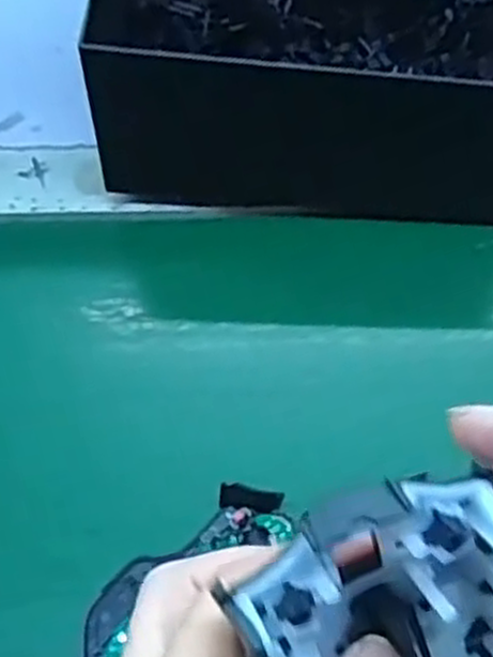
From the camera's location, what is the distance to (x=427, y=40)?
21.24 inches

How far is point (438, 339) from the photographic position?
1.404 feet

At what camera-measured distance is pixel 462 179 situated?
472 millimetres

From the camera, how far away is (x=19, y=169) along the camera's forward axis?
51.7cm

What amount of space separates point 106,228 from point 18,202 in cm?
5.0

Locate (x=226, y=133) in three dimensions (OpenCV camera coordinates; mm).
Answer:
(-9, -102, 484)

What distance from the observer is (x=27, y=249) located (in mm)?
524

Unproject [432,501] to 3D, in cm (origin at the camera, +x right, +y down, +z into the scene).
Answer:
(3.5, 3.2, 15.1)

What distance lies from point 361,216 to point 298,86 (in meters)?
0.078

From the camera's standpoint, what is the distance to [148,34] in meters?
0.513

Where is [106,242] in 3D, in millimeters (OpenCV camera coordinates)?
(-77, -45, 503)

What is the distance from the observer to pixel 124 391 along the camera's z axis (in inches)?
17.62

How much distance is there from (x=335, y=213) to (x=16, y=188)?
180 millimetres

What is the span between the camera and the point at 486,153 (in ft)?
1.505

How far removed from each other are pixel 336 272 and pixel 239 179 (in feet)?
0.248

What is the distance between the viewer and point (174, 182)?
1.621 ft
